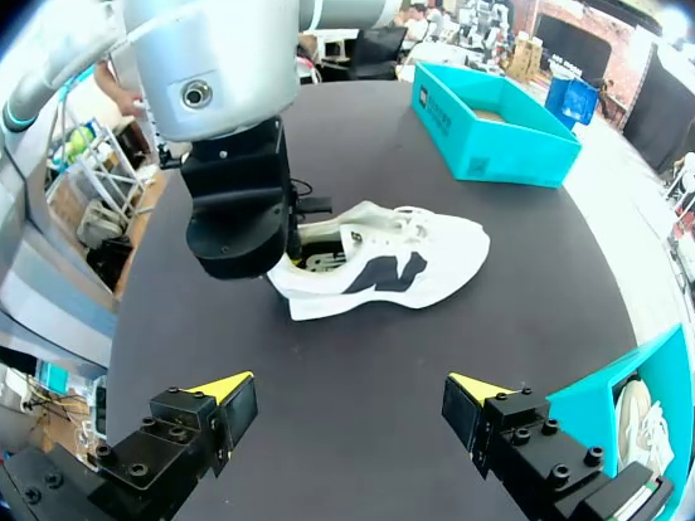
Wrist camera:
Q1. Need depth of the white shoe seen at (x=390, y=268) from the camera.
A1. 28.1 cm or so.

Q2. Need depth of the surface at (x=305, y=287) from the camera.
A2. 27.6 cm or so.

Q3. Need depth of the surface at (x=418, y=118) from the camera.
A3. 61.1 cm or so.

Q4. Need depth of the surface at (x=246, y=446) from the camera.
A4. 24.1 cm or so.

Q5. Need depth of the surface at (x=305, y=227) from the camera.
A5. 30.7 cm or so.

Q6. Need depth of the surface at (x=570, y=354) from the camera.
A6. 27.7 cm or so.

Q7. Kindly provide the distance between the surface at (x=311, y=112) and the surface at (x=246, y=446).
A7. Just about 74.4 cm.

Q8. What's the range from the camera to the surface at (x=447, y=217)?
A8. Its depth is about 32.3 cm.

